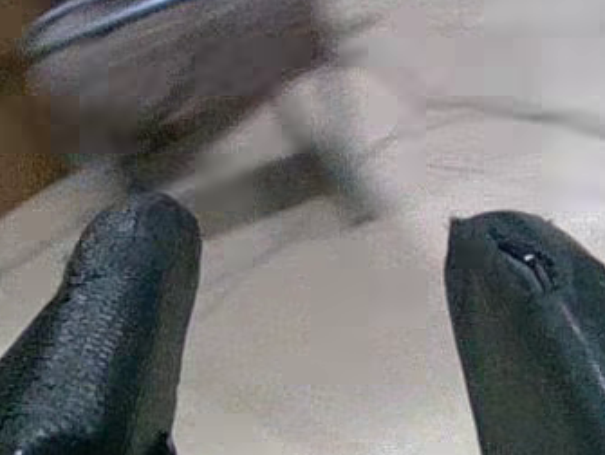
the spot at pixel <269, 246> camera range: 117.9 cm
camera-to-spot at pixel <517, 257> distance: 8.2 cm
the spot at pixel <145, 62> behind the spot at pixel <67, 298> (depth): 84.9 cm
